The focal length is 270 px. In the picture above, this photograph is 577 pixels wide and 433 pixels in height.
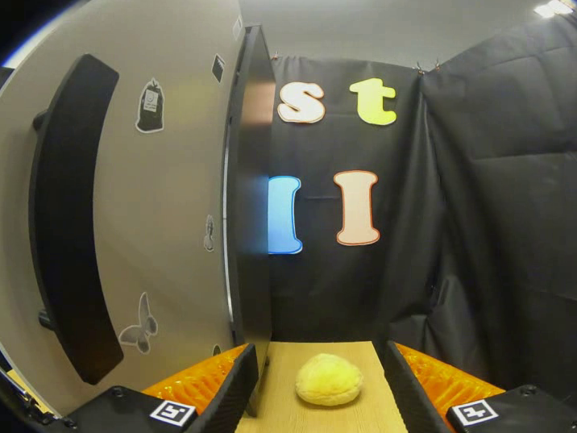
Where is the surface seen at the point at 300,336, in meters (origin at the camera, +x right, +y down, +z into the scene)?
(0.031, 0.436, 0.752)

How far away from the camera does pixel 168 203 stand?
20.9 centimetres

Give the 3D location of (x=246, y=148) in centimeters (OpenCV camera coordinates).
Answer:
(-6.3, -11.4, 37.2)

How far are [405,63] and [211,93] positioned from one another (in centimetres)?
93.4

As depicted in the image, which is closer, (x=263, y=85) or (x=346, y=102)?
(x=263, y=85)

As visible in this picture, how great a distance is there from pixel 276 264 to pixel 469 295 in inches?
22.19

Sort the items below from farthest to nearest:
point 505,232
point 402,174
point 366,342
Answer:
point 402,174 > point 366,342 > point 505,232

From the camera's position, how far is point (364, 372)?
497 millimetres

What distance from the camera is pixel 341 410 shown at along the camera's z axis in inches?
14.31

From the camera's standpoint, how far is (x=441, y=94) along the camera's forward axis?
648 mm

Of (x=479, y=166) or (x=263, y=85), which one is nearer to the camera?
(x=263, y=85)

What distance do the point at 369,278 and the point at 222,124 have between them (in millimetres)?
647

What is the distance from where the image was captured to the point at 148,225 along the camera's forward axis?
181mm

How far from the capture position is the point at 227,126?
32.4 centimetres

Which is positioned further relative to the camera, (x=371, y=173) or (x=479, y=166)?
(x=371, y=173)

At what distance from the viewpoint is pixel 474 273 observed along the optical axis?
0.513m

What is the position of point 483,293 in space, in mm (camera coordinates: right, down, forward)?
(466, 205, 471)

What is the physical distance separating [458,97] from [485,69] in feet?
0.485

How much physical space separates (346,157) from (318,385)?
0.697 m

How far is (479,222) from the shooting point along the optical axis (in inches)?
20.00

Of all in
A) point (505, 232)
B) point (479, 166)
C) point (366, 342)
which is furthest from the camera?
point (366, 342)

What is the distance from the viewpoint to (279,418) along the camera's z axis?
0.350 meters

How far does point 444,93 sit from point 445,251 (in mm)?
576
